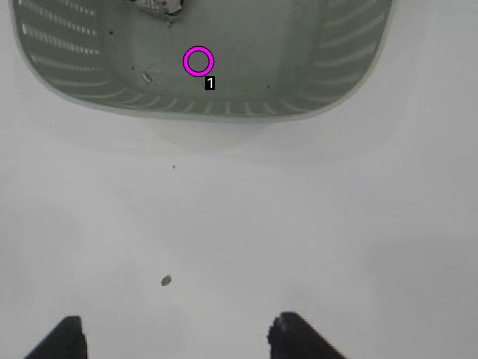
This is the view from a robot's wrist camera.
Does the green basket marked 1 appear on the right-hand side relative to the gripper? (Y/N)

Y

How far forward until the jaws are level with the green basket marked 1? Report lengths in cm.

20.0 centimetres

